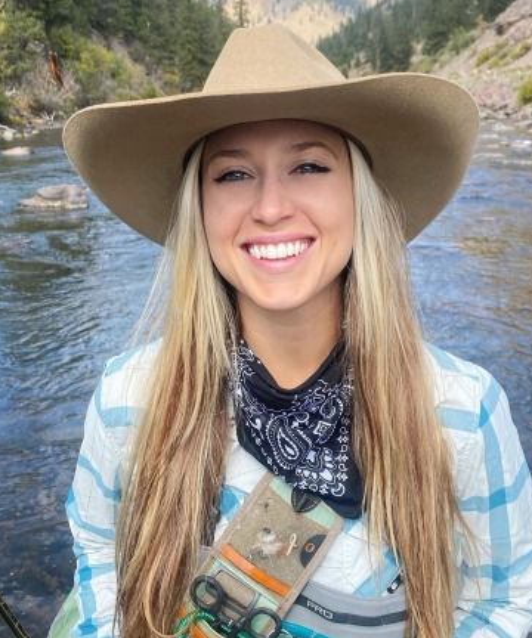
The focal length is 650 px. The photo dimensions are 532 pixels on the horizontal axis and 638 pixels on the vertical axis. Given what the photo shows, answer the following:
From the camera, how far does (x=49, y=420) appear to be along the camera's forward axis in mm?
4995

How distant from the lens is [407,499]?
1620mm

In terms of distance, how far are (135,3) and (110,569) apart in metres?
65.0

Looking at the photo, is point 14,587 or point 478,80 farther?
point 478,80

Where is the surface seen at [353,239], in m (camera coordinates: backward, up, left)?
(-1.72, 0.21, -0.23)

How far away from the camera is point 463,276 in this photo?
8.57 meters

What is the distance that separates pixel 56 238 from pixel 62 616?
9.51 meters

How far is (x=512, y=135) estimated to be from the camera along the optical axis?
96.8 feet

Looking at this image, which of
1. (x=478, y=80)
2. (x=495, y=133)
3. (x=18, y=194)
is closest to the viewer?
(x=18, y=194)

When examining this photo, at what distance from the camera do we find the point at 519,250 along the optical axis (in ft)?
32.0

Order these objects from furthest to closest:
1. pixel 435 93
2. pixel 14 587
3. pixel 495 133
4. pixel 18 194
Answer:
pixel 495 133 → pixel 18 194 → pixel 14 587 → pixel 435 93

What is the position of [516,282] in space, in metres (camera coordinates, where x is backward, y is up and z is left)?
(-8.21, 0.46, -3.20)

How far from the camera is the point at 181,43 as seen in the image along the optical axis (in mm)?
64189

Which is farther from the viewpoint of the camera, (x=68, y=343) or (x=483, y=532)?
(x=68, y=343)

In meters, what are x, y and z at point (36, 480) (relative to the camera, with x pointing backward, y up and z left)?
(-4.21, -1.03, 1.46)

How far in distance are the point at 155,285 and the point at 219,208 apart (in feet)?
1.31

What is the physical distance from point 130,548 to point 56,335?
5247 millimetres

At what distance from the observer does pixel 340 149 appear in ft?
5.61

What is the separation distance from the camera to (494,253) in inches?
382

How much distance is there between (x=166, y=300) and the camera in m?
2.02

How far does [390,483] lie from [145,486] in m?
0.65

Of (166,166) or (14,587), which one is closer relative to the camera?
(166,166)

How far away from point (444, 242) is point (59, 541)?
8.27 metres
